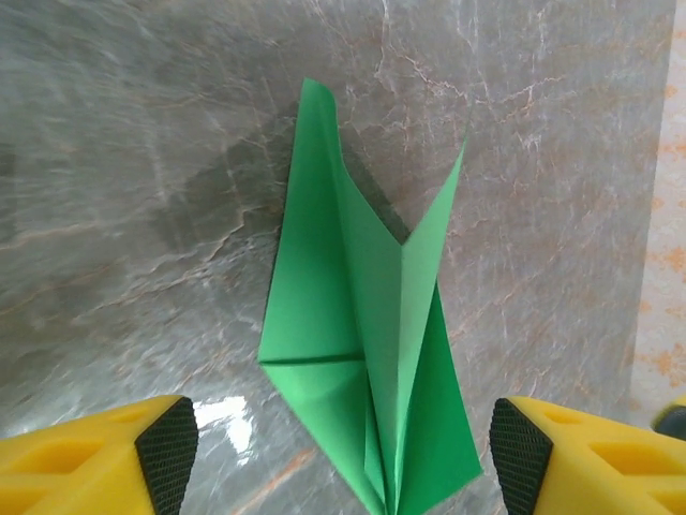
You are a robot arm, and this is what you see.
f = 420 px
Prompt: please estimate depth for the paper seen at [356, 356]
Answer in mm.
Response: about 173 mm

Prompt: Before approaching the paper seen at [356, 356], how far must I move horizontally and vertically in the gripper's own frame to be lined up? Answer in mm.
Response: right 5 mm / down 40 mm

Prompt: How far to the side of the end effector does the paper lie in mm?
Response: right 5 mm

